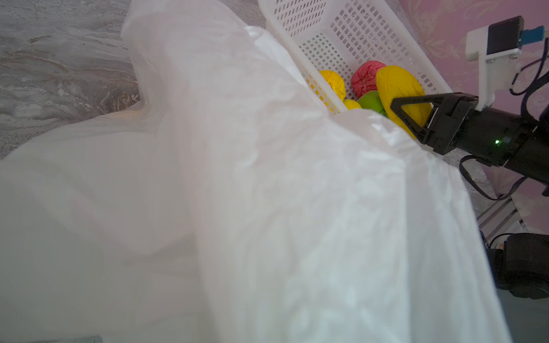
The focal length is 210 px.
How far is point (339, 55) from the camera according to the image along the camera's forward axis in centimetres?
47.1

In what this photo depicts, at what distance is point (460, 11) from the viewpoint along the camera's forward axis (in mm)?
588

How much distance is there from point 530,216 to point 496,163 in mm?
550

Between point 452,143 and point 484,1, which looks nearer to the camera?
point 452,143

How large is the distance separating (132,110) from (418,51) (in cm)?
48.8

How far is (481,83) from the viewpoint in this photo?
0.262 m

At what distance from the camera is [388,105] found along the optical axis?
343 mm

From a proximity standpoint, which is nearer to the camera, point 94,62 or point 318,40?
point 94,62

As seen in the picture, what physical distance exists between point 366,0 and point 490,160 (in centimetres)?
33.2

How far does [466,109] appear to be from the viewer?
9.95 inches

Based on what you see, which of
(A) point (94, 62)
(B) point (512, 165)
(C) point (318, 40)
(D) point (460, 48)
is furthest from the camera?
(D) point (460, 48)

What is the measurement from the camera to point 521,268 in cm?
33.3

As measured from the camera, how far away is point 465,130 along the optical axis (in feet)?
0.888

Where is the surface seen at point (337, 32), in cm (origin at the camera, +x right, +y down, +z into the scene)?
(13.4, -27.7, 45.6)

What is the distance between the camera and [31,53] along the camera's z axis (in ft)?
0.874

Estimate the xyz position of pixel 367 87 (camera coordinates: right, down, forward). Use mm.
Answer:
(180, -152, 410)

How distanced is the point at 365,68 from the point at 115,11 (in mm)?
419

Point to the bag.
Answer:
(272, 216)
